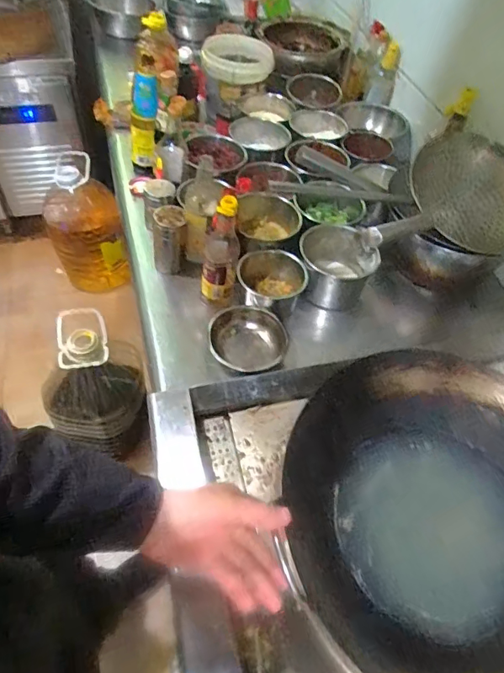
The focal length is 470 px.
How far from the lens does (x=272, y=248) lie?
0.92m

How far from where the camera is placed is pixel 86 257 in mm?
1687

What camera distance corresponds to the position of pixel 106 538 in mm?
427

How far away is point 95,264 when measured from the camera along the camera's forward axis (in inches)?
66.48

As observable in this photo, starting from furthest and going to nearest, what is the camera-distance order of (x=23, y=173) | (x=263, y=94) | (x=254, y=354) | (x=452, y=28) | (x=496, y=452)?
(x=23, y=173) > (x=452, y=28) > (x=263, y=94) > (x=254, y=354) > (x=496, y=452)

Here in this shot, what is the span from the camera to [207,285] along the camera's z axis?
2.880 ft

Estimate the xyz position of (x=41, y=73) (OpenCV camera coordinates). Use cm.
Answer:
(-56.1, -70.1, 120.6)

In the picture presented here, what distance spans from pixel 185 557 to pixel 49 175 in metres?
1.36

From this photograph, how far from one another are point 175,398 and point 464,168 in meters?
0.72

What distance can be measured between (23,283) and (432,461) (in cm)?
153.6

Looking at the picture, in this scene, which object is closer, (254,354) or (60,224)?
(254,354)

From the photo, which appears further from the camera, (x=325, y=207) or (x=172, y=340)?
(x=325, y=207)

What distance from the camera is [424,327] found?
3.223ft

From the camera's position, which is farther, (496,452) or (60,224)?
(60,224)

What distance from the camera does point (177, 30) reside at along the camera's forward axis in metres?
1.37

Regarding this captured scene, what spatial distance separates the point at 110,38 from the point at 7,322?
3.283 feet

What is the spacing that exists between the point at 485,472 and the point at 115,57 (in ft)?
4.40

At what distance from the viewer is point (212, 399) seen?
2.503ft

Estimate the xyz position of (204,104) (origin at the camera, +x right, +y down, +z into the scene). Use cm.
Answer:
(-13.3, -64.5, 126.2)

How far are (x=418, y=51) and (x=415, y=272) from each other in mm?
969

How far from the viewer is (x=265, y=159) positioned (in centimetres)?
106.4

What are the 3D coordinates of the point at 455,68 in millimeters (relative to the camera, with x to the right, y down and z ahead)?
(658, -867, 1457)

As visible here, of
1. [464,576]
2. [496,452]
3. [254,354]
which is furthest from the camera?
[254,354]
